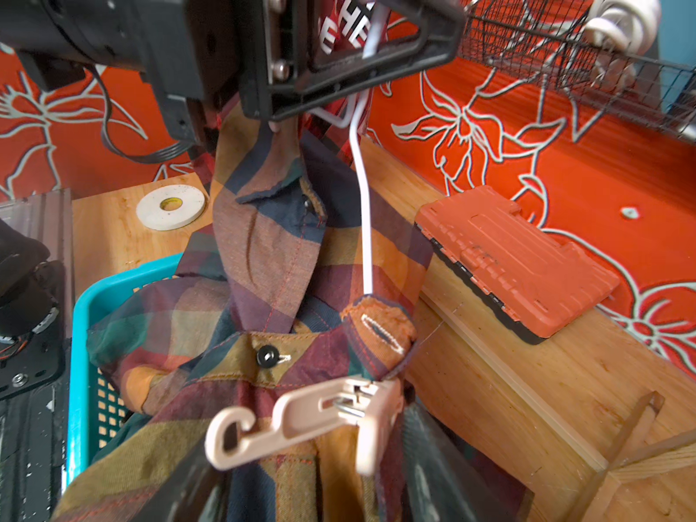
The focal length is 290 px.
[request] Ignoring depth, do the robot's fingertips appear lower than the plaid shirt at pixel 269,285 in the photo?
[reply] yes
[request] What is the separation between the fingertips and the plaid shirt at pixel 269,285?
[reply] about 101mm
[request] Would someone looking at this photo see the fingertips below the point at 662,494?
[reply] no
